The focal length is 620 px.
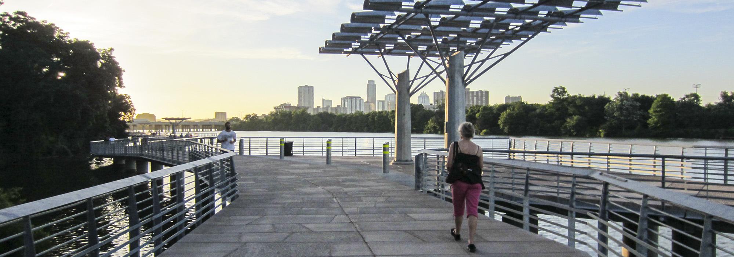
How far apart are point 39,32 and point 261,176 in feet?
136

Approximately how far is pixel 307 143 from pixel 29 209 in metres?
40.7

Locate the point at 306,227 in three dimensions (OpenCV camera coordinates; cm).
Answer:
(-82, 134, 839)

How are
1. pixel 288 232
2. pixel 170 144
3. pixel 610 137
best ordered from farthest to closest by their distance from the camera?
pixel 610 137
pixel 170 144
pixel 288 232

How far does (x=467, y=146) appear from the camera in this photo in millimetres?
7055

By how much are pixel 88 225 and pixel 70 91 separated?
155 feet

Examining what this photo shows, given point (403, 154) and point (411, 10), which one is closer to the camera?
point (411, 10)

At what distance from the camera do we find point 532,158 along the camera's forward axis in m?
24.2

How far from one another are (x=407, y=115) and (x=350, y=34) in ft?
14.4

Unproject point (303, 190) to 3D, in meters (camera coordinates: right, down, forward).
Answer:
(-1.36, 1.33, 13.26)

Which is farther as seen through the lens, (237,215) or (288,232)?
(237,215)

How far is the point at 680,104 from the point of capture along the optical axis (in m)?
63.6

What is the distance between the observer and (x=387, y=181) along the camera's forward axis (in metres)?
15.3

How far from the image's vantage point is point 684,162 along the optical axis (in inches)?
601

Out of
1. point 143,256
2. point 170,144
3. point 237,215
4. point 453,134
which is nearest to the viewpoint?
point 143,256

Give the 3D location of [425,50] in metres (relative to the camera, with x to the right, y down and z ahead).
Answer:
(2.01, -2.67, 21.23)

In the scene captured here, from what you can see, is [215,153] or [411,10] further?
[215,153]

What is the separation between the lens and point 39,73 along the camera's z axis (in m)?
47.6

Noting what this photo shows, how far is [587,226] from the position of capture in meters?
21.7

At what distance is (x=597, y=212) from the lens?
12.0 metres

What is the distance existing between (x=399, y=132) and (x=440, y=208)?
11671 mm

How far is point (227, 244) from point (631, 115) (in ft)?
225

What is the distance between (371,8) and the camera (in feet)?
46.2
